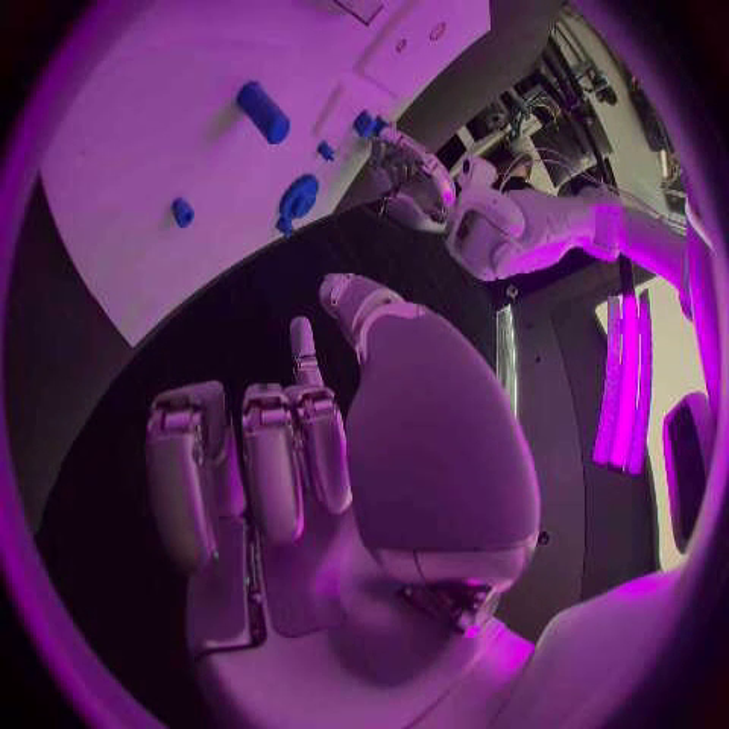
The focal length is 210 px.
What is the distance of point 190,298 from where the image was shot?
200 mm

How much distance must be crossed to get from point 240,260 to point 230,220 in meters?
0.087

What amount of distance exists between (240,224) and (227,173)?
74mm

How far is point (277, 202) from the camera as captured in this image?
8.33 inches

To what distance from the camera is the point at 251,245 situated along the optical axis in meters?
0.242

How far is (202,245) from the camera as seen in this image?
157mm

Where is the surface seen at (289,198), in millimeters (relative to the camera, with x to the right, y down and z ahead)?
(-86, -164, 213)

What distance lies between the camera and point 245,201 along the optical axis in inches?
6.46

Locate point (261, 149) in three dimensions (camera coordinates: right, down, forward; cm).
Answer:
(-8.3, -14.8, 12.7)

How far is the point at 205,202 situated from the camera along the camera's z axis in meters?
0.122

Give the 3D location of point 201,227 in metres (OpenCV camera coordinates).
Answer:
(-0.144, -0.100, 0.138)

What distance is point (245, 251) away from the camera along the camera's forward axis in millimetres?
240

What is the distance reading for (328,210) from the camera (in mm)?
371

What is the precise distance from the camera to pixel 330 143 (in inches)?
7.31

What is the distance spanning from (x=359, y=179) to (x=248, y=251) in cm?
24.9
